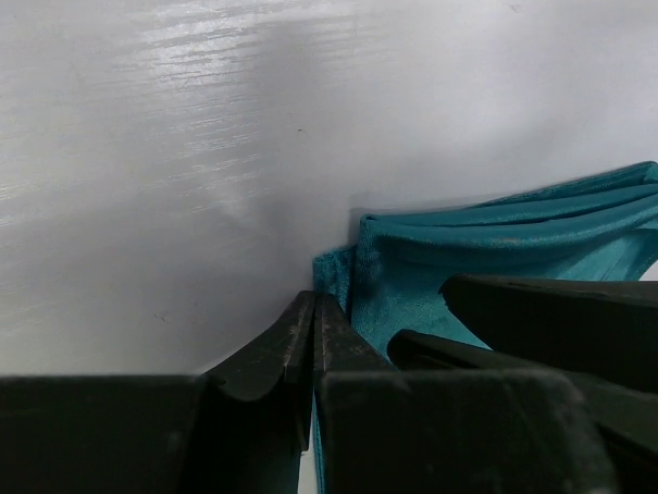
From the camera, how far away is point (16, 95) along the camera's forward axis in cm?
9.1

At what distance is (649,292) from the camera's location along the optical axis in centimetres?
11.2

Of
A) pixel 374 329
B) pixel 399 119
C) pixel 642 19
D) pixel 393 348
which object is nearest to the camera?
pixel 393 348

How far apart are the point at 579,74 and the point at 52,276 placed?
0.215m

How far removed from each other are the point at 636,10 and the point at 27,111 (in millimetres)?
242

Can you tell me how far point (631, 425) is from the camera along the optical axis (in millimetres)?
73

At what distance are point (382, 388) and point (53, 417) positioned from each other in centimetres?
2.5

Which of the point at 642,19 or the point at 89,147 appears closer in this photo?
the point at 89,147

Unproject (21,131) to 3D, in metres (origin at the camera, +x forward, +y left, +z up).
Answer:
(0.094, 0.068, 0.026)

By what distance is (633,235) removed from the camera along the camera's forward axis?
22.7 centimetres

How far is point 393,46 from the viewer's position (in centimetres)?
13.4

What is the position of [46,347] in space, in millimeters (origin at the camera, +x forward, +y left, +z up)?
(112, 75, -27)

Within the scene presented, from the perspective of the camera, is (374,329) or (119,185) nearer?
(119,185)

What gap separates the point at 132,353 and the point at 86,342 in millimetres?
13

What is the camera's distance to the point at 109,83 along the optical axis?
0.099m

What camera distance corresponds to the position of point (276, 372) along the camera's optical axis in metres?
0.077

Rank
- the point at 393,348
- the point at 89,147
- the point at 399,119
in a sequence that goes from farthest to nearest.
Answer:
1. the point at 399,119
2. the point at 393,348
3. the point at 89,147

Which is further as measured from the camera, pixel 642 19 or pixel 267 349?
pixel 642 19

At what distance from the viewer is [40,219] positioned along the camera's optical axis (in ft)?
0.332

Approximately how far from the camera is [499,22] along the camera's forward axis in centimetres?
15.3

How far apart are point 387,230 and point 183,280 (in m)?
0.070

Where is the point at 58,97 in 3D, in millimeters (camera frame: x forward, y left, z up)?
(95, 60, 33)

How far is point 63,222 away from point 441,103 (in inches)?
4.89
